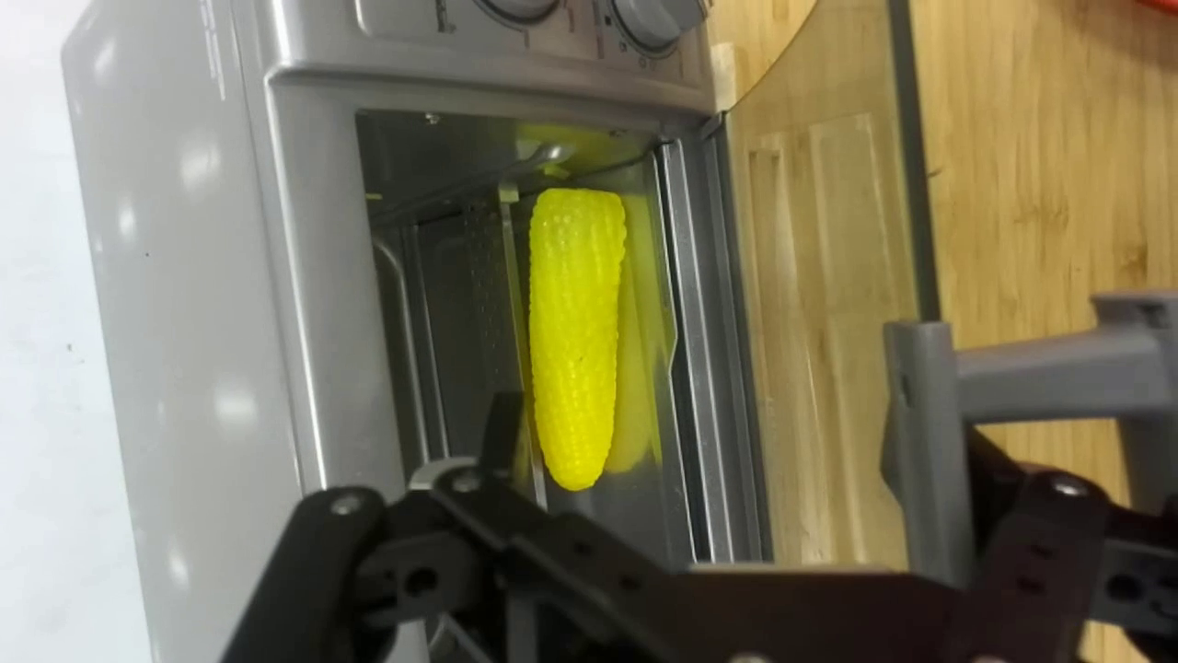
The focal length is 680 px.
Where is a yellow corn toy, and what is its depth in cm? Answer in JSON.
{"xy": [578, 217], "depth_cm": 32.5}
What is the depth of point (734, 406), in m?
0.314
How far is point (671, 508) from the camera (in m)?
0.334
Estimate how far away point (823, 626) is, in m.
0.086
